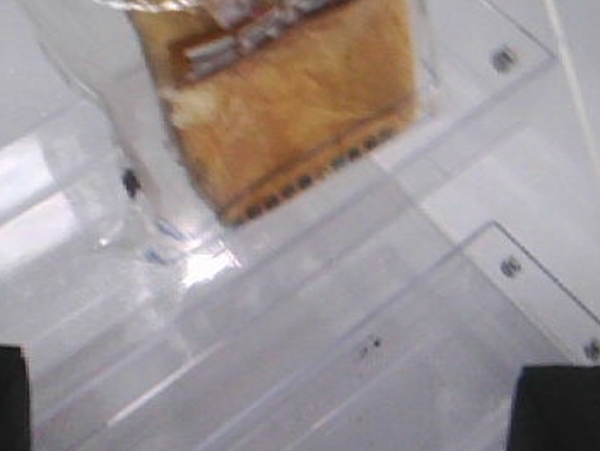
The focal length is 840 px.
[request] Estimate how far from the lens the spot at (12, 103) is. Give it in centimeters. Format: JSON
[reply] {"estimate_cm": 41.2}
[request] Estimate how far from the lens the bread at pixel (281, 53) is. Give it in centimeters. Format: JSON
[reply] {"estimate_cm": 22.0}
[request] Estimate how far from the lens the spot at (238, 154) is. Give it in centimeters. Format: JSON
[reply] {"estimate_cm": 23.5}
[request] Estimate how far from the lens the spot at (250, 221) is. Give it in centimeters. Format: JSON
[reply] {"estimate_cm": 24.8}
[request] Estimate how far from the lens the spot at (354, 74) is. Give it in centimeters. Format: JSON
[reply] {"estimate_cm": 24.3}
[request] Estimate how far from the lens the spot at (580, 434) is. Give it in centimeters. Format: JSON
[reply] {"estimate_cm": 9.3}
